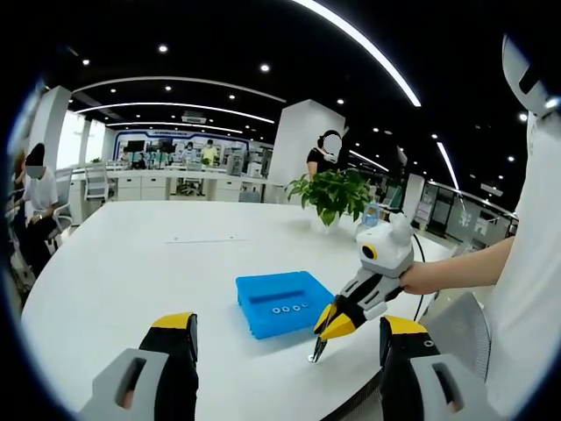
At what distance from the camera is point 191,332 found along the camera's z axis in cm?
7.9

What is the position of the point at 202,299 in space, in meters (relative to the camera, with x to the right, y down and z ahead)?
(-0.177, 0.145, 0.320)

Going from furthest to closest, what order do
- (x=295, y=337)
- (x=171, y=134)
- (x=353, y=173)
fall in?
(x=171, y=134), (x=353, y=173), (x=295, y=337)

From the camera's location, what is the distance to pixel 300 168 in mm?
3006

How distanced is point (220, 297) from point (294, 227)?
1.969 feet

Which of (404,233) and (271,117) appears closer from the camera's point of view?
(404,233)

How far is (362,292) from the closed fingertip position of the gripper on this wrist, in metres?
0.177

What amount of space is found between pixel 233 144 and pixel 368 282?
5.493 metres

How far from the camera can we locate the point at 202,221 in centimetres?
72.6

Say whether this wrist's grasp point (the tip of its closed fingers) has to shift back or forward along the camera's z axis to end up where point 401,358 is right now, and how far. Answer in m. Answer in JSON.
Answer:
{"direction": "back", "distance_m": 0.060}

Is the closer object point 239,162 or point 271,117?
point 239,162

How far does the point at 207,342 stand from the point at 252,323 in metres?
0.085

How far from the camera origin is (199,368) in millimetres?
179

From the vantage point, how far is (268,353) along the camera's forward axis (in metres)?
0.241

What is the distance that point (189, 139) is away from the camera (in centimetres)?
437.5

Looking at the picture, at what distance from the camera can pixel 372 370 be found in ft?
0.717

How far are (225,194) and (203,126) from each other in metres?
3.472

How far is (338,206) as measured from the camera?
785 millimetres

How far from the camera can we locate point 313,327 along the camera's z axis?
314 mm

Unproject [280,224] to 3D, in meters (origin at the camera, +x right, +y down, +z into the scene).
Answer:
(-0.055, -0.009, 0.893)

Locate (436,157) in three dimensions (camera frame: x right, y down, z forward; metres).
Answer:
(3.601, -1.729, 3.328)

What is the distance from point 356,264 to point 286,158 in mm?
2920

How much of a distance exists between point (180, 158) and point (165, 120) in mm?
1423

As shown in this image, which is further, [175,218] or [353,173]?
[353,173]

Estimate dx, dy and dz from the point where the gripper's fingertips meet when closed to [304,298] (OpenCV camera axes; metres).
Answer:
(0.026, 0.102, 0.276)

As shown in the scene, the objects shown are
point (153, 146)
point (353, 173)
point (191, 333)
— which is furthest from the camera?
point (153, 146)

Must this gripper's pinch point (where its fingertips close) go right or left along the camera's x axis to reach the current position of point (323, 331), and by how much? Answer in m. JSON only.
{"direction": "right", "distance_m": 0.040}
